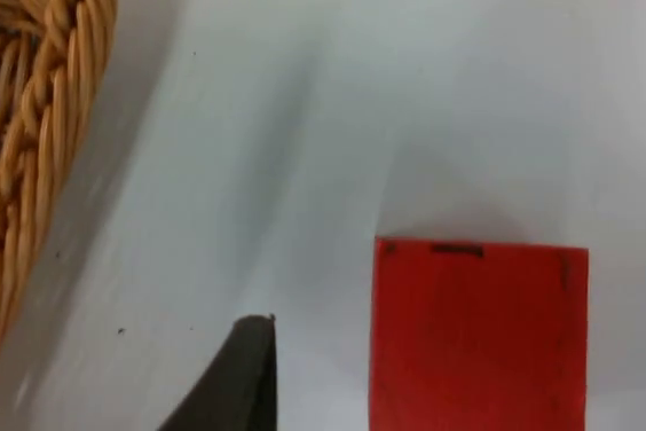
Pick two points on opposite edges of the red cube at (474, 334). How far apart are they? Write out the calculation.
Physical size ≈ 4.9 cm
Edge pixels: (371, 333), (586, 337)
Size in pixels = √((586 - 371)² + (337 - 333)²) = 215 px
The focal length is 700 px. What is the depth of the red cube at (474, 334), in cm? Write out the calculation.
Depth = focal length × physical size / size in pixels = 700 × 4.9 / 215 = 16.0 cm
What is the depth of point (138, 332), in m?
0.222
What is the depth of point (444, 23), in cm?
22.1
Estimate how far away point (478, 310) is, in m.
0.165
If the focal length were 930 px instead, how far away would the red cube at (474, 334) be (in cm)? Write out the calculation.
Depth = focal length × physical size / size in pixels = 930 × 4.9 / 215 = 21.2 cm
